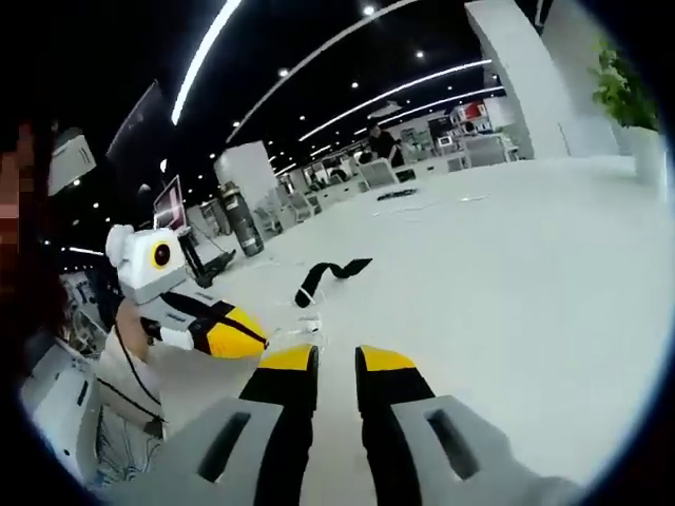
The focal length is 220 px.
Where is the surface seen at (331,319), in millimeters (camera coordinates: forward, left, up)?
(216, 4, -69)

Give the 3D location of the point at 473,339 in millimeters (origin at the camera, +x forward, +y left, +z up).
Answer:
(128, -98, -64)

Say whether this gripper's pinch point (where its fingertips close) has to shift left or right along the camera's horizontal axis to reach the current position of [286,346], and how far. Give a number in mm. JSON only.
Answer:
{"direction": "left", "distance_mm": 58}

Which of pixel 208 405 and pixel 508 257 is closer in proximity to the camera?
pixel 208 405

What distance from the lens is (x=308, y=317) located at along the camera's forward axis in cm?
23.4

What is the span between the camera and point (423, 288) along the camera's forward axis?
0.694 ft

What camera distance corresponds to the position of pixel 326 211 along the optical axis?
1.03 meters

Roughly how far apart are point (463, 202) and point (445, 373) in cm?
42.3

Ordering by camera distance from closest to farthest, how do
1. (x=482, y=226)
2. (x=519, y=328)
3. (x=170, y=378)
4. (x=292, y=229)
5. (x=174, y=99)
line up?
(x=519, y=328) < (x=170, y=378) < (x=482, y=226) < (x=292, y=229) < (x=174, y=99)

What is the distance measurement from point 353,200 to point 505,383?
1040 millimetres

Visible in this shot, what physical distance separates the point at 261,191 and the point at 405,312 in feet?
15.63

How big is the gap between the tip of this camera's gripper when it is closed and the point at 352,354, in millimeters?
44

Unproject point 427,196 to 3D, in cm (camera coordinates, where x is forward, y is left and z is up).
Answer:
(60.8, -27.2, 16.1)

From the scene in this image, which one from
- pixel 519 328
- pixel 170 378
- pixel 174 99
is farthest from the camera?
pixel 174 99

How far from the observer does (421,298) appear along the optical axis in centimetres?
19.8

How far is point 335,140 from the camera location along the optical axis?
5054 millimetres

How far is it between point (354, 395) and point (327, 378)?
2.9 centimetres

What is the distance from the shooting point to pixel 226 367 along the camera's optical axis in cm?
18.4

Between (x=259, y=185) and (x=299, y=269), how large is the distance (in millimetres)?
4570

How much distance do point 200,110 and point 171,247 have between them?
373.4 cm

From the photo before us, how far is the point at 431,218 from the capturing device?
40.3cm

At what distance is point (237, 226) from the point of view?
64.5 centimetres

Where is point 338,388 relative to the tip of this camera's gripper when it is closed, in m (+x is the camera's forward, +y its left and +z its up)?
(0.007, 0.010, -0.041)

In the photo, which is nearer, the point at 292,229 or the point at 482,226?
the point at 482,226

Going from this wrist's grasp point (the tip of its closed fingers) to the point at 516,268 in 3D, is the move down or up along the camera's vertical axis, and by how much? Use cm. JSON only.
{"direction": "up", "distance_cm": 3.7}

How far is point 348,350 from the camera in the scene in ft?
0.55
